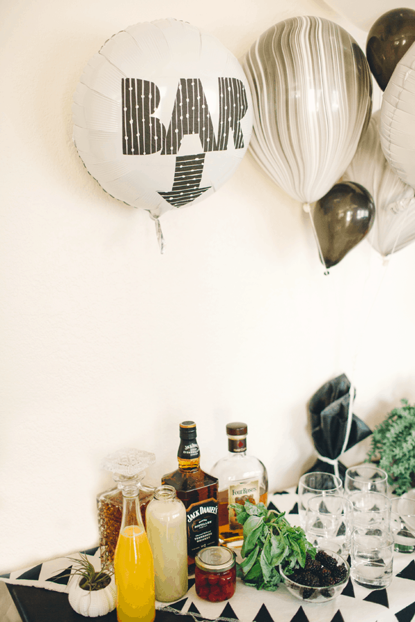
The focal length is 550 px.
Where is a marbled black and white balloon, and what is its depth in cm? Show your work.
Position in the image: (307, 104)
Opposite edges: (306, 202), (308, 16)
Size in the image = sqrt((308 - 306)**2 + (202 - 16)**2) = 186 px
Real size ~ 34.2 cm
Depth = focal length * real size / size in the image = 550 * 34.2 / 186 = 101.1 cm
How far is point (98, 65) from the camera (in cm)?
85.1
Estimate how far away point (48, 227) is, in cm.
96.4
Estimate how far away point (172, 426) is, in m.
1.117
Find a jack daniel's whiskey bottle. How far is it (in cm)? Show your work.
Position in the image: (194, 494)
Opposite edges: (185, 421), (193, 569)
Size in the image = sqrt((193 - 185)**2 + (569 - 421)**2) = 148 px
Real size ~ 26.5 cm
Depth = focal length * real size / size in the image = 550 * 26.5 / 148 = 98.5 cm
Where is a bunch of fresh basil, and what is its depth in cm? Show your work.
Position in the image: (268, 546)
Opposite edges: (258, 503), (277, 587)
Size in the image = sqrt((277 - 258)**2 + (587 - 503)**2) = 86 px
Real size ~ 14.6 cm
Depth = focal length * real size / size in the image = 550 * 14.6 / 86 = 93.4 cm
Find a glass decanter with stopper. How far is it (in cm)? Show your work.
Position in the image: (112, 498)
Opposite edges: (101, 562), (135, 450)
Size in the image = sqrt((135 - 101)**2 + (562 - 450)**2) = 117 px
Real size ~ 21.0 cm
Depth = focal length * real size / size in the image = 550 * 21.0 / 117 = 98.7 cm
